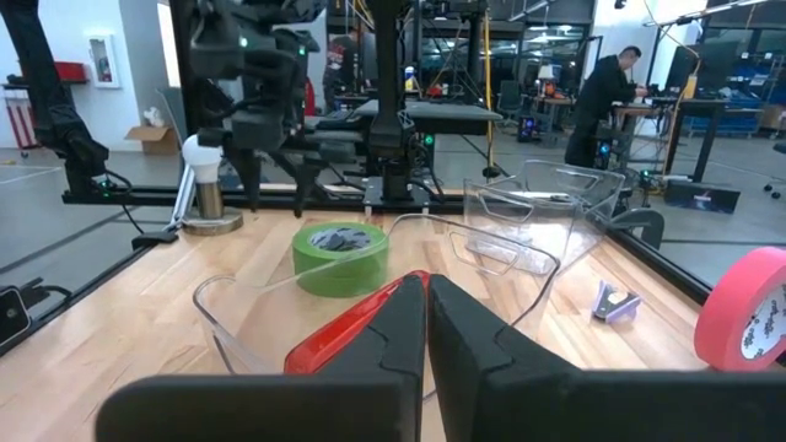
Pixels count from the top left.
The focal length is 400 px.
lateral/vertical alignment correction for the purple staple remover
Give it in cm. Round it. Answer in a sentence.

Depth aside, aligning with the purple staple remover needs a move of 24 cm right and 19 cm down.

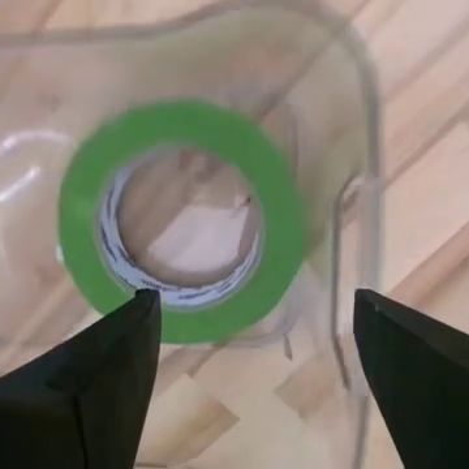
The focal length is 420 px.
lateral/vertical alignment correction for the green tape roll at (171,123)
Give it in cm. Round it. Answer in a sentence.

Depth aside, aligning with the green tape roll at (171,123) needs a move of 3 cm left and 4 cm up.

